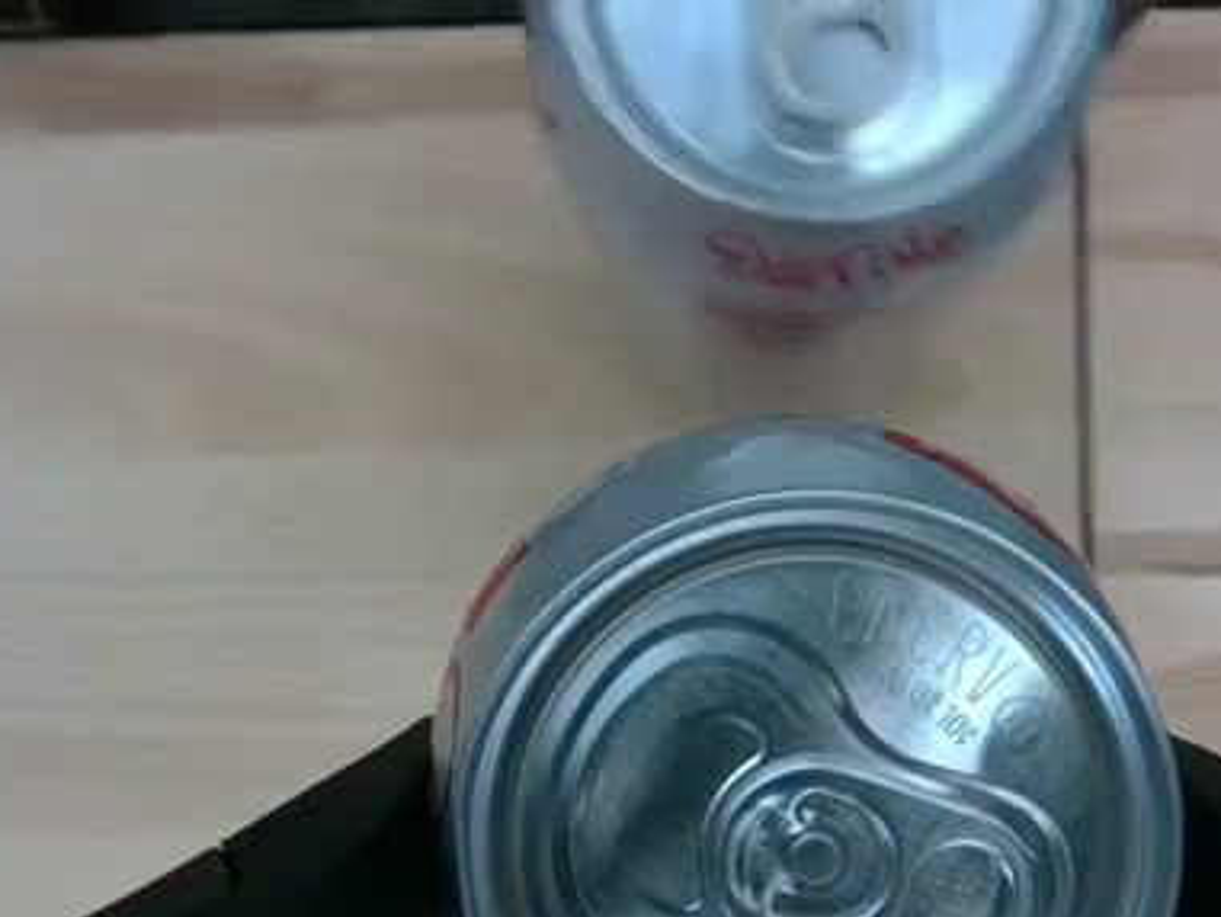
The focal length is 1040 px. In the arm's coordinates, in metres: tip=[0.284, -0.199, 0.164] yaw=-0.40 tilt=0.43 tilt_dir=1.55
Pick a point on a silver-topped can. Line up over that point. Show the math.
Silver-topped can: at (799, 825)
Where the gripper would land: (786, 769)
Offset right in the picture: about 0.004 m
Offset up in the picture: about -0.001 m
Picture right, in the arm's axes = (cos(yaw), sin(yaw)) = (cos(-0.40), sin(-0.40)) = (0.921, -0.389)
Picture up, in the arm's axes = (-sin(yaw), cos(yaw)) = (0.389, 0.921)
Move = offset right * picture right + offset up * picture up = 0.004 * (0.921, -0.389) + (-0.001) * (0.389, 0.921) = (0.003, -0.002) m
Target = tip + move = (0.284, -0.199) + (0.003, -0.002) = (0.287, -0.201) m
Distance to move = sqrt(0.003^2 + (-0.002)^2) = 0.004 m
Lined up to begin with (within 0.02 m)? 0.004 < 0.02, so yes
